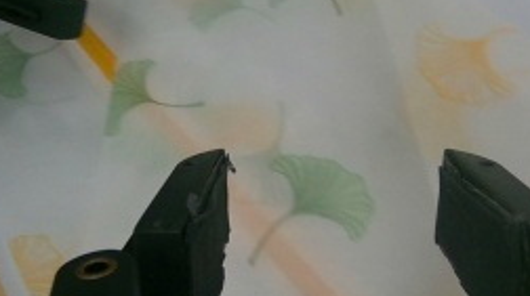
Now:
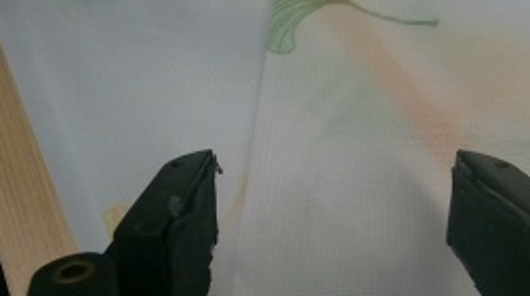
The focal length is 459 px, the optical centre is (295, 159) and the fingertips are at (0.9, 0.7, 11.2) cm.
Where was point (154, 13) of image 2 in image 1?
[41, 128]
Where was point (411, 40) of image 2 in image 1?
[188, 115]
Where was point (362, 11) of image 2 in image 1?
[160, 104]
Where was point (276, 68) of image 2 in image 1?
[109, 144]
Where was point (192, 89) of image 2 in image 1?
[62, 167]
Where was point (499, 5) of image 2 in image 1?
[238, 87]
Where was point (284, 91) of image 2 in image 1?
[115, 157]
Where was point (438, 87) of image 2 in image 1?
[202, 137]
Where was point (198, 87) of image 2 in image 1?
[66, 165]
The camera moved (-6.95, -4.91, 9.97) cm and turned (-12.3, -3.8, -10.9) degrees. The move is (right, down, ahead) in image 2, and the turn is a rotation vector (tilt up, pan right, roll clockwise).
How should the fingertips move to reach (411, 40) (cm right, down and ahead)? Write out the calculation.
Match in image 1: (188, 115)
Lens distortion: small
With the camera's turn undone = (188, 115) rotated by (12.3, 3.8, 10.9) degrees = (235, -4)
Shift in x = 235 − 411 = -176 px
Pixels from centre = 235 − 295 = -60 px
Depth = (focal length × move right − pixels from centre × move ahead) ÷ shift = (459 × (-6.95) − (-60) × 9.97) ÷ (-176) = (-3190.05 − (-598.2)) ÷ (-176) = -2591.85 ÷ (-176) = 14.7 cm
Right of the camera = (x − centre x) × depth ÷ focal length = (411 − 295) × 14.7 ÷ 459 = 3.7 cm
Down from the camera = (y − centre y) × depth ÷ focal length = (40 − 159) × 14.7 ÷ 459 = -3.8 cm
Offset = (right, down, depth) − fingertips = (3.7, -3.8, 14.7) − (0.9, 0.7, 11.2) = (2.8, -4.5, 3.5) cm
If I closed now, would that point be between the fingertips? no
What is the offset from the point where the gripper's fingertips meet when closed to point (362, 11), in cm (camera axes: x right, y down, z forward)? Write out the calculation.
Match in image 1: (160, 104)
Lens distortion: small
With the camera's turn undone = (160, 104) rotated by (12.3, 3.8, 10.9) degrees = (209, -21)
Shift in x = 209 − 362 = -153 px
Pixels from centre = 209 − 295 = -86 px
Depth = (focal length × move right − pixels from centre × move ahead) ÷ shift = (459 × (-6.95) − (-86) × 9.97) ÷ (-153) = (-3190.05 − (-857.42)) ÷ (-153) = -2332.63 ÷ (-153) = 15.2 cm
Right of the camera = (x − centre x) × depth ÷ focal length = (362 − 295) × 15.2 ÷ 459 = 2.2 cm
Down from the camera = (y − centre y) × depth ÷ focal length = (11 − 159) × 15.2 ÷ 459 = -4.9 cm
Offset = (right, down, depth) − fingertips = (2.2, -4.9, 15.2) − (0.9, 0.7, 11.2) = (1.3, -5.6, 4.0) cm
If I closed now, would that point be between the fingertips? no
